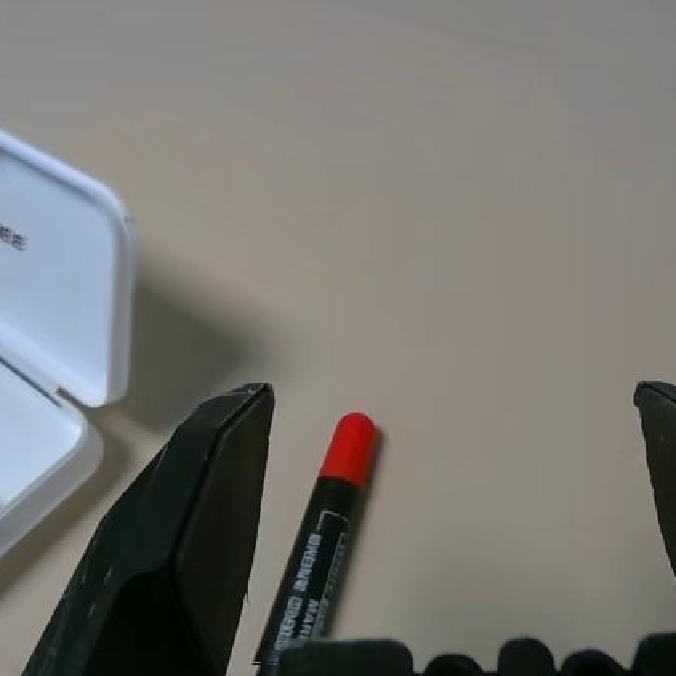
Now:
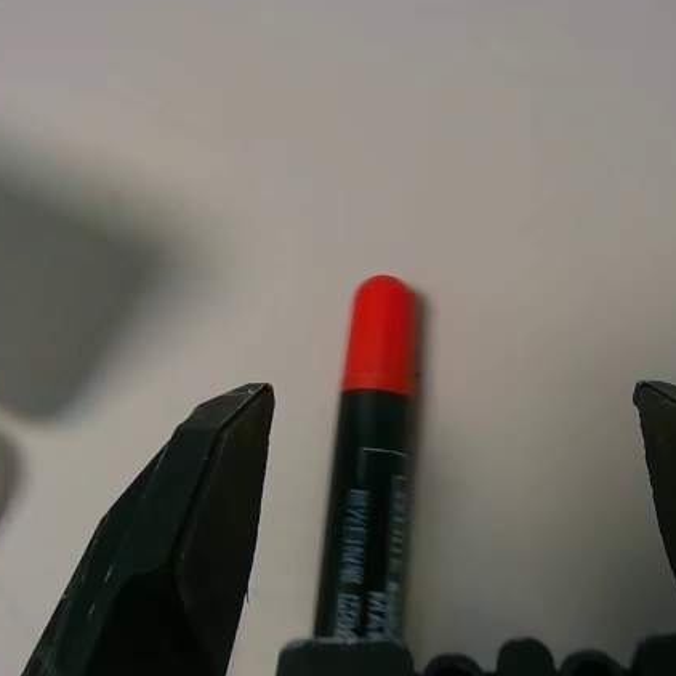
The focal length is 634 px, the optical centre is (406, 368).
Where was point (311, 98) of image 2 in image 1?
[337, 305]
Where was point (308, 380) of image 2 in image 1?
[298, 471]
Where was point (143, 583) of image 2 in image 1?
on the gripper
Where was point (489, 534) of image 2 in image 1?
[394, 584]
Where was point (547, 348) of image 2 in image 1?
[453, 475]
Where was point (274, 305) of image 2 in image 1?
[287, 422]
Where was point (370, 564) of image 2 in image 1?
[315, 583]
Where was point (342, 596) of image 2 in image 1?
[291, 600]
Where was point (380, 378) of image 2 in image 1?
[344, 472]
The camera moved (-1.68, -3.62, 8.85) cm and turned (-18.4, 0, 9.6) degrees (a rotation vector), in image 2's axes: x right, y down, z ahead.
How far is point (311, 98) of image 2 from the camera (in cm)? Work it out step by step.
Match in image 1: (337, 305)
Lens distortion: small
With the camera's turn undone = (337, 305) rotated by (18.4, 0, -9.6) degrees = (303, 100)
Disparity in x = 303 - 311 = -8 px, too small to triangulate
Estimated depth ≈ 18.9 cm
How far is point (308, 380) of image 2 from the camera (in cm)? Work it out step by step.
Match in image 1: (298, 471)
Lens distortion: small
With the camera's turn undone = (298, 471) rotated by (18.4, 0, -9.6) degrees = (300, 283)
Disparity in y = 283 - 380 = -97 px
Pixels from centre = 283 - 368 = -85 px
Depth = (focal length * move down - pixels from centre * move ahead) / disparity = (634 * (-3.62) - (-85) * 8.85) / (-97) = (-2295.08 - (-752.25)) / (-97) = -1542.83 / (-97) = 15.9 cm
